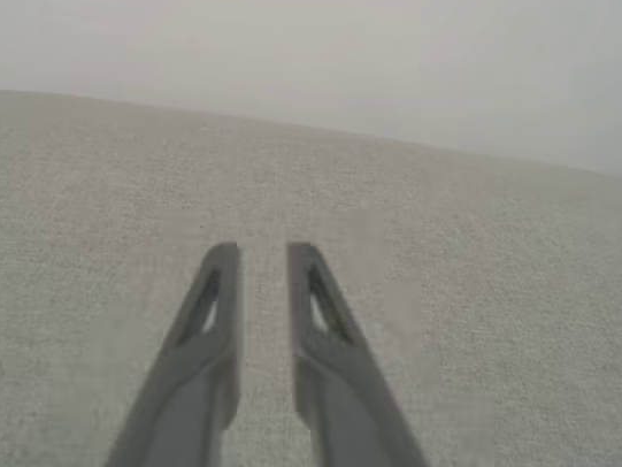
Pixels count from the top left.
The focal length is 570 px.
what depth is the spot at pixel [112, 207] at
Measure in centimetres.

Roughly 32.4 cm.

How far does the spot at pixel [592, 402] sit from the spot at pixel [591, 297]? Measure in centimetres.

Roughly 6.7 cm.

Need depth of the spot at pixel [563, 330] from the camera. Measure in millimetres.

Roughly 293 mm.

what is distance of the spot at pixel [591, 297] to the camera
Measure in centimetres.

Roughly 31.4 cm.

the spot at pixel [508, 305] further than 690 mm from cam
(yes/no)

No.

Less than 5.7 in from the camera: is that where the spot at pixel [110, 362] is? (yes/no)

No.

